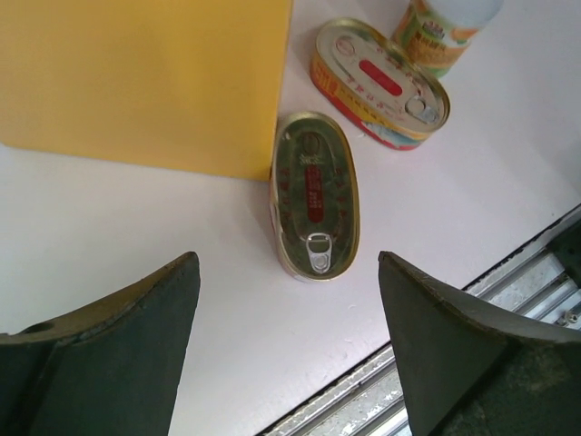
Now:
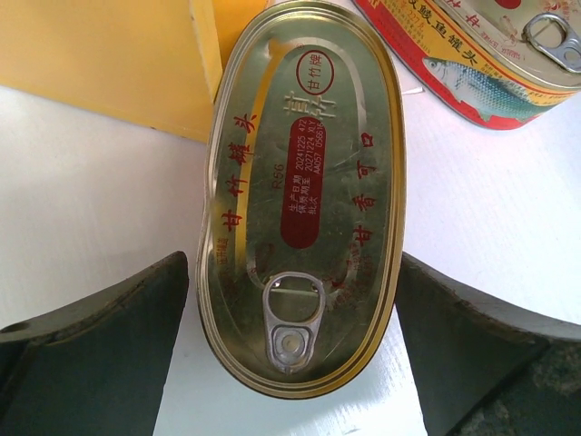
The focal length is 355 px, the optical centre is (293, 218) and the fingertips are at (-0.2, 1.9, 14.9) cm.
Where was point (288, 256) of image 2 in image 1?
[312, 226]
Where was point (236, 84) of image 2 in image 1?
[278, 155]
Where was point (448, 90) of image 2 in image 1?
[376, 135]
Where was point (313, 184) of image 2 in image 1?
[318, 194]
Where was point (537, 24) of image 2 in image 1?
[411, 102]
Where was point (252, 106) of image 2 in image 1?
[286, 164]
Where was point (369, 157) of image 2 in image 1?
[340, 179]
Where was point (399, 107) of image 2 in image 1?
[350, 154]
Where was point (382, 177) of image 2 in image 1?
[347, 187]
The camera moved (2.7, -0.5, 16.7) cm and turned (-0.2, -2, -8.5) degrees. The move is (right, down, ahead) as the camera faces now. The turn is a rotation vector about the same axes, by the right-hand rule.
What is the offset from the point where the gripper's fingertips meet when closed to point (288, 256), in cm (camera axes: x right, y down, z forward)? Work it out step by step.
In image 1: (312, 226)
Lens distortion: small
Without the rotation = (312, 226) rotated by (0.2, 2, 8.5) degrees = (323, 228)
Parallax in x = 323 - 288 = 35 px
Pixels from centre = 323 - 293 = 30 px
Depth = (focal length * move right - pixels from centre * move ahead) / parallax = (355 * 2.7 - 30 * 16.7) / 35 = (958.5 - 501) / 35 = 457.5 / 35 = 13.1 cm
Right of the camera = (x - centre x) * depth / focal length = (288 - 293) * 13.1 / 355 = -0.2 cm
Down from the camera = (y - centre y) * depth / focal length = (256 - 218) * 13.1 / 355 = 1.4 cm
From the fingertips = (right, down, depth) - fingertips = (-0.2, 1.4, 13.1) - (-0.2, 1.9, 14.9) = (0.0, -0.5, -1.8) cm
Would closing now pinch that exact spot? maybe
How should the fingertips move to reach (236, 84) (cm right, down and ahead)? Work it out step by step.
In image 1: (278, 155)
Lens distortion: small
Without the rotation = (278, 155) rotated by (0.2, 2, 8.5) degrees = (300, 153)
Parallax in y = 153 - 84 = 69 px
Pixels from centre = 153 - 218 = -65 px
Depth = (focal length * move down - pixels from centre * move ahead) / parallax = (355 * (-0.5) - (-65) * 16.7) / 69 = (-177.5 - (-1085.5)) / 69 = 908 / 69 = 13.2 cm
Right of the camera = (x - centre x) * depth / focal length = (236 - 293) * 13.2 / 355 = -2.1 cm
Down from the camera = (y - centre y) * depth / focal length = (84 - 218) * 13.2 / 355 = -5.0 cm
From the fingertips = (right, down, depth) - fingertips = (-2.1, -5.0, 13.2) - (-0.2, 1.9, 14.9) = (-1.9, -6.9, -1.7) cm
Would closing now pinch that exact spot? no
